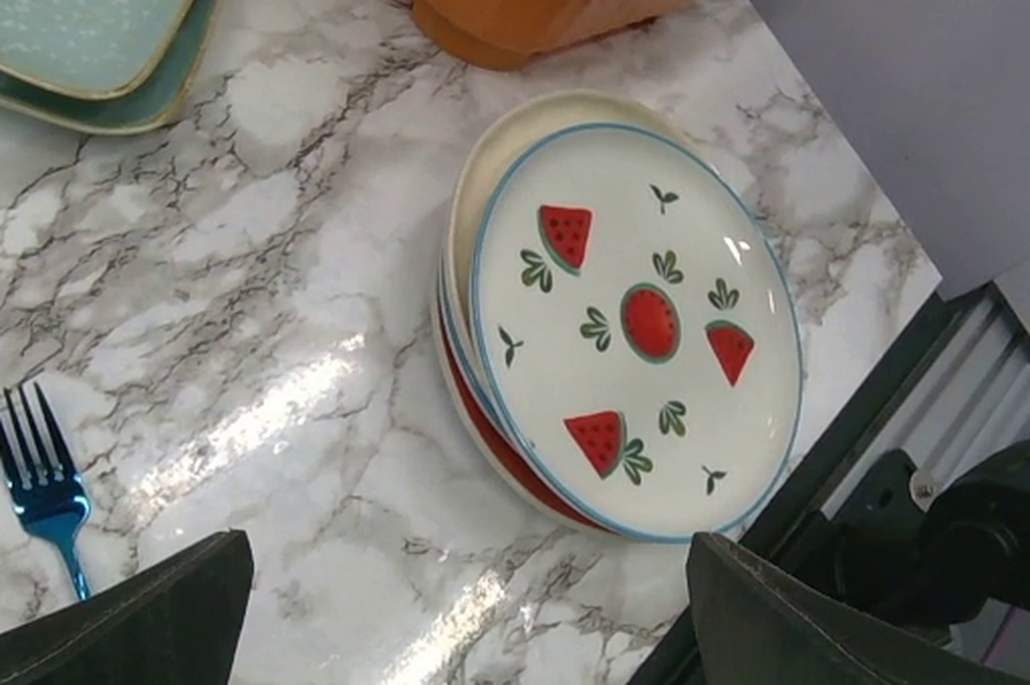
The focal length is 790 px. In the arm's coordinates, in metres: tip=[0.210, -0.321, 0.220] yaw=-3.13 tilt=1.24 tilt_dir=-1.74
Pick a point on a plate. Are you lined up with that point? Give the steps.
Plate: pixel (631, 289)
Spot straight below the gripper: (260, 641)
Error right in the picture ≈ 0.153 m
Error up in the picture ≈ 0.172 m
Picture right, in the arm's axes = (cos(yaw), sin(yaw)) = (cos(-3.13), sin(-3.13)) = (-1.000, -0.012)
Picture up, in the arm's axes = (-sin(yaw), cos(yaw)) = (0.012, -1.000)
Move = error right × picture right + error up × picture up = 0.153 × (-1.000, -0.012) + 0.172 × (0.012, -1.000) = (-0.151, -0.174) m
New position = tip + move = (0.210, -0.321) + (-0.151, -0.174) = (0.059, -0.495) m
Length of the move = √((-0.151)² + (-0.174)²) = 0.230 m
Lined up (within 0.02 m)? 0.230 ≥ 0.02, so no
